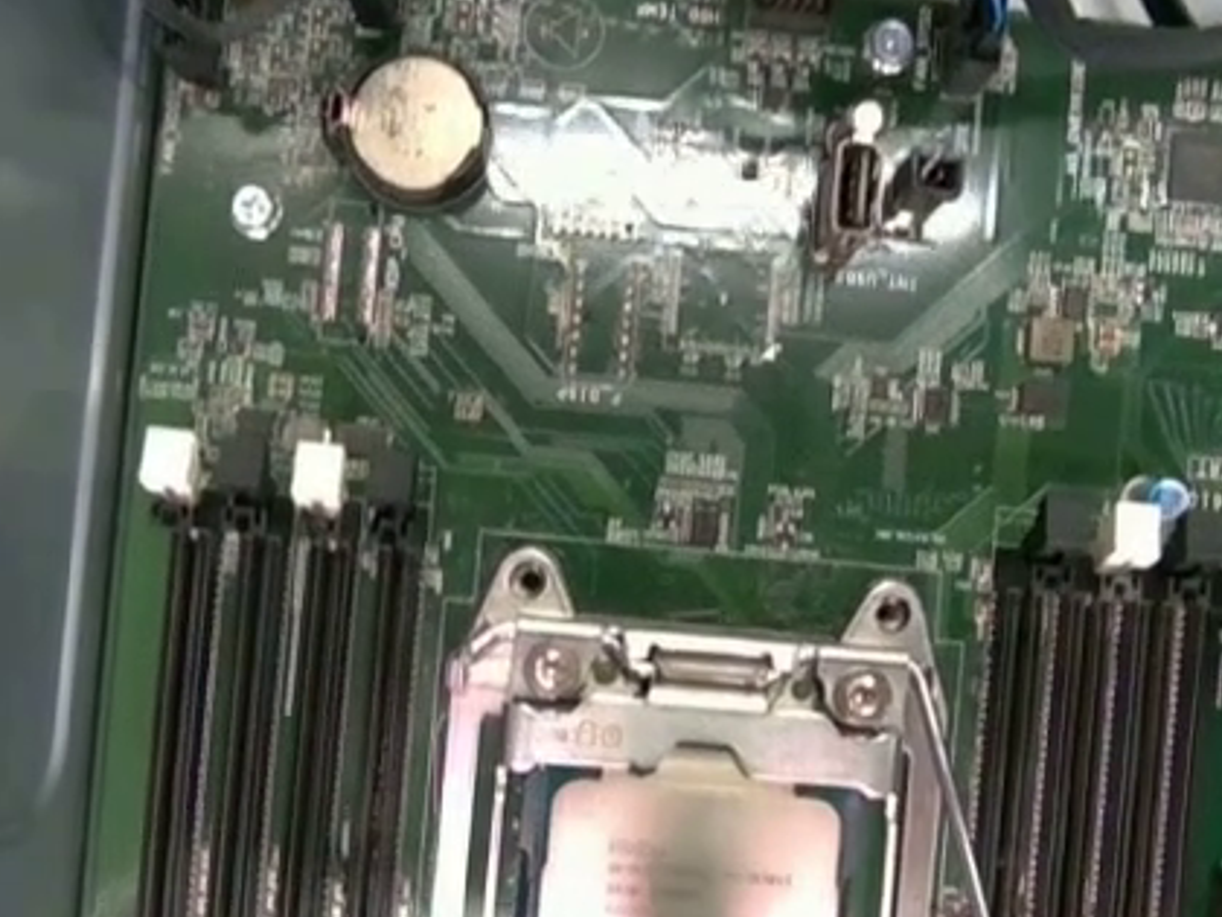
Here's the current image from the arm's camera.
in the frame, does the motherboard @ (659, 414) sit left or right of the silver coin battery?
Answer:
right
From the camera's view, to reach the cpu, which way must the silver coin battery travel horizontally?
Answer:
right
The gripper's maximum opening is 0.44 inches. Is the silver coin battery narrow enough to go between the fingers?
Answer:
No
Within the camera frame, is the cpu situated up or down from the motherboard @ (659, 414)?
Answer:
down
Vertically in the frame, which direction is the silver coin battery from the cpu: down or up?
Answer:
up
